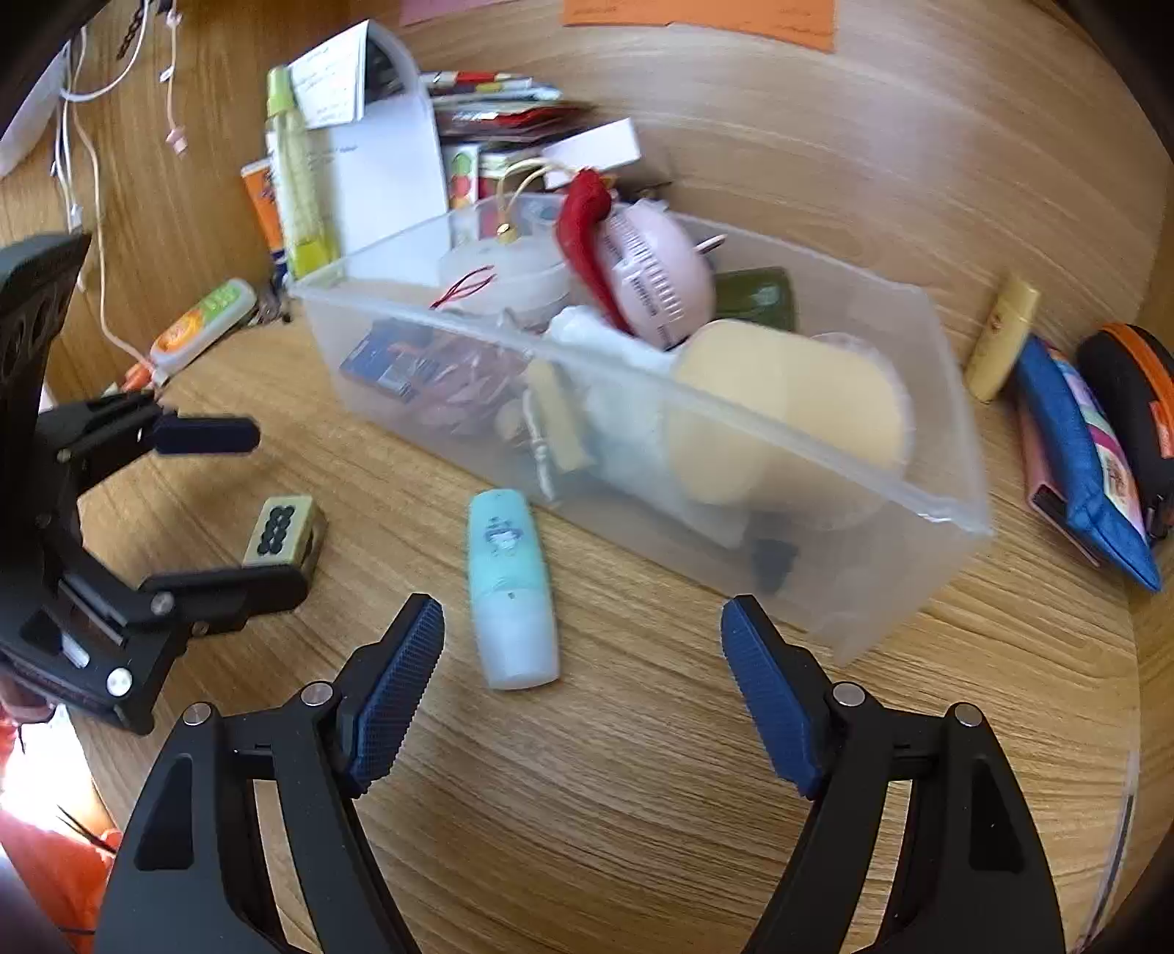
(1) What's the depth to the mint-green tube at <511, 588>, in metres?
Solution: Roughly 0.132 metres from the viewpoint.
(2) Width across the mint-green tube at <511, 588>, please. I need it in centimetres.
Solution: Around 2.6 centimetres, I'd say.
